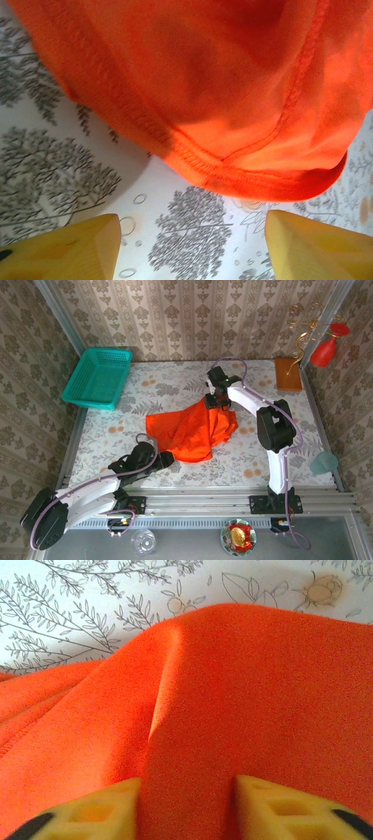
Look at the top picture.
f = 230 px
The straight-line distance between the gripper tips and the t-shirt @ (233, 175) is 0.05 m.
